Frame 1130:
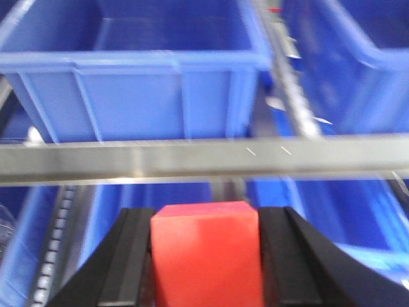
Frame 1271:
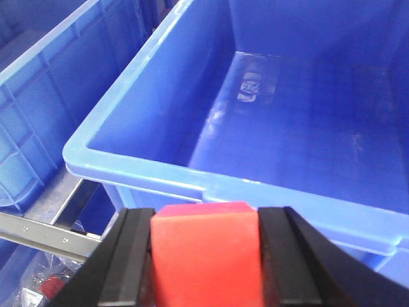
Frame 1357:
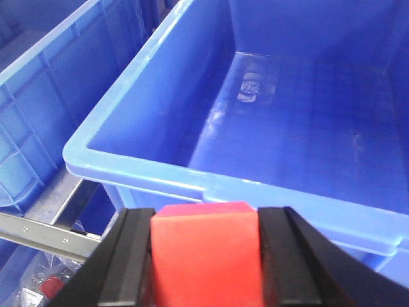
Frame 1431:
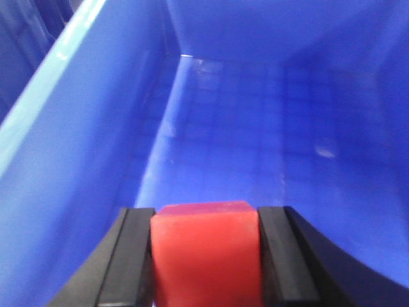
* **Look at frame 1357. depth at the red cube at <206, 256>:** 9.3 cm
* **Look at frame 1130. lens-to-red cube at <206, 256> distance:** 9.7 cm
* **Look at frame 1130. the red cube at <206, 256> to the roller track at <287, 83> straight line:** 60.7 cm
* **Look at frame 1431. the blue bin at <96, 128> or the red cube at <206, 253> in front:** The red cube
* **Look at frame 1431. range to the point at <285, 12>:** 40.6 cm
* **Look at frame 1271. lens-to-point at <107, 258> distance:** 8.5 cm
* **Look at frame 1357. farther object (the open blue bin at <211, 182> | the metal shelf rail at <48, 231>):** The metal shelf rail
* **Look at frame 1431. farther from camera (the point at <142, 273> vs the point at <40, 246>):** The point at <40, 246>
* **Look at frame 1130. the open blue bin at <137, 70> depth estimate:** 41.8 cm
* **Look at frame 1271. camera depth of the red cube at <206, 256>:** 9.4 cm
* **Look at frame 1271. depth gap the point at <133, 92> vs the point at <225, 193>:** 9.2 cm
